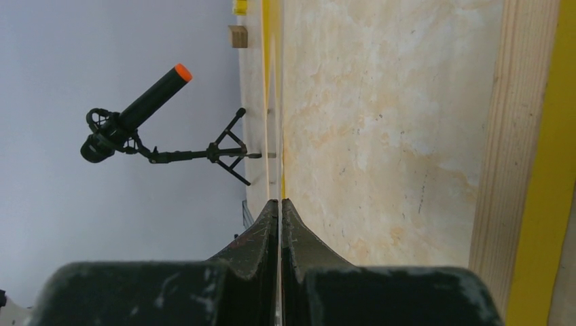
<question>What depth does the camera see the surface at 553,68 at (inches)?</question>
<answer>about 3 in</answer>
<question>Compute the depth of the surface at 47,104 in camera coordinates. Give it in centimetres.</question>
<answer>about 64 cm</answer>
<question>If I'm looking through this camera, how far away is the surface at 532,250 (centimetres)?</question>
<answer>about 10 cm</answer>
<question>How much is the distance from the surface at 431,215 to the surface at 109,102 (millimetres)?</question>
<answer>about 737 mm</answer>
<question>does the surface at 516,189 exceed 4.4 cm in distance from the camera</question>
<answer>yep</answer>
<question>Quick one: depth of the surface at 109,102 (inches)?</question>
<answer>about 26 in</answer>
